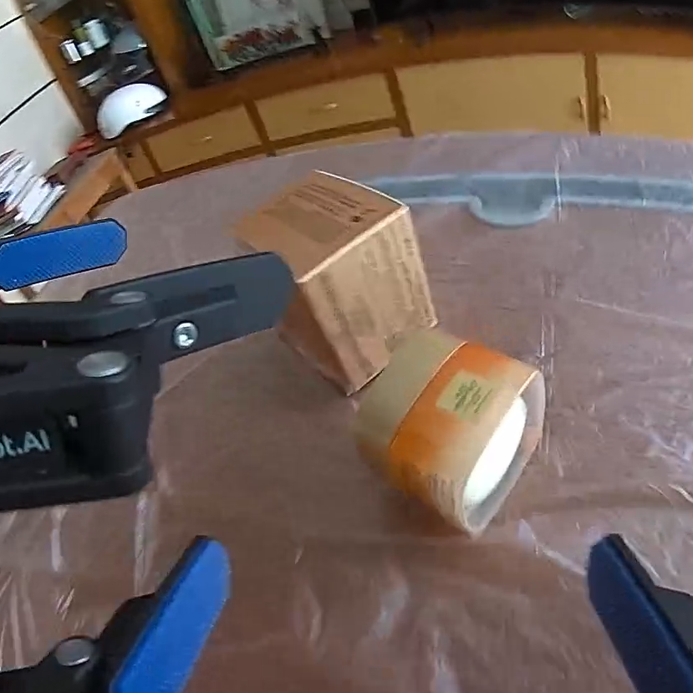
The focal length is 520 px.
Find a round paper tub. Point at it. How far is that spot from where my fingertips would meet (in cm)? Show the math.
Where the fingertips would meet: at (416, 555), depth ≈ 12.9 cm
Round paper tub: at (451, 426), depth ≈ 12.3 cm
Forward = object depth − fingertip depth = 12.3 − 12.9 = -0.6 cm
Right of the fingertips ≈ 0.8 cm
Down from the fingertips ≈ -3.3 cm
Straight-line distance = √(forward² + right² + down²) = √((-0.6)² + 0.8² + (-3.3)²) = 3.4 cm
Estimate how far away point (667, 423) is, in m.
0.155
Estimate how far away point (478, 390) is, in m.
0.125
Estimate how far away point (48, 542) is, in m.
0.180
